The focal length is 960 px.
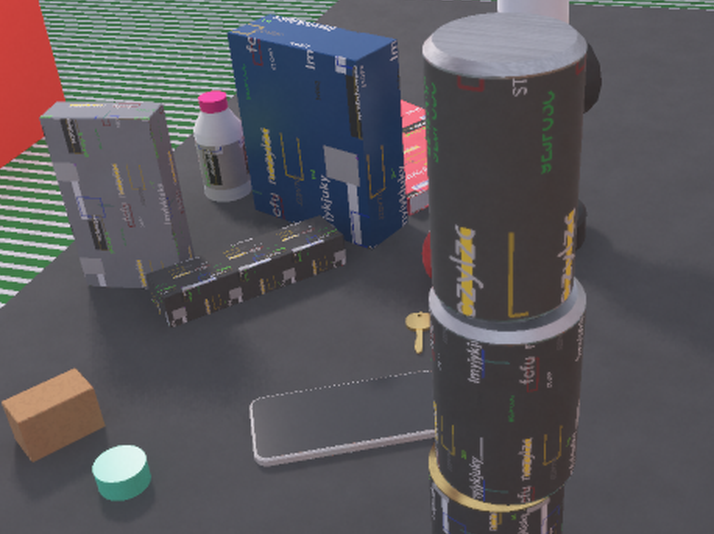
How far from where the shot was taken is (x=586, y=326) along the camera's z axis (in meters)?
0.840

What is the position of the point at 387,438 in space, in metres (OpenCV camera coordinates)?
(0.023, 0.131, 0.729)

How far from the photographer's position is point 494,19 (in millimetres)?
403

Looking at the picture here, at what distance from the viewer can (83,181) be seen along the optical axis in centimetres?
89.3

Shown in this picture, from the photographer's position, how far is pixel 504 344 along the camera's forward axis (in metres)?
0.421

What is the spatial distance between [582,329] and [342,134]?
0.521m

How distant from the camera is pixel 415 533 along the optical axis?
658 millimetres

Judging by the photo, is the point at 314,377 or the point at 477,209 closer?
the point at 477,209

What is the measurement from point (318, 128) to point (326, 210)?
92 millimetres

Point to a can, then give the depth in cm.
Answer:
(507, 400), 43.8 cm

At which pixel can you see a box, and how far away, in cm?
[245, 270], 90.1 cm

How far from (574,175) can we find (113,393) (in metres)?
0.532

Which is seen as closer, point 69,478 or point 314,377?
point 69,478

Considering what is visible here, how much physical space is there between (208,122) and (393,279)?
28.3cm

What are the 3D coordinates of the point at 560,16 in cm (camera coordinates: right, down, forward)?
(17.6, -21.7, 83.0)

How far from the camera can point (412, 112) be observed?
1204 mm

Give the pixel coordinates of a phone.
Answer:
[342, 418]

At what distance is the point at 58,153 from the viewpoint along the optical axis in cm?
88.1

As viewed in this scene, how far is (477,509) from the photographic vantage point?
486 mm

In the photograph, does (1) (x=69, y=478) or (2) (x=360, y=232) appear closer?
(1) (x=69, y=478)
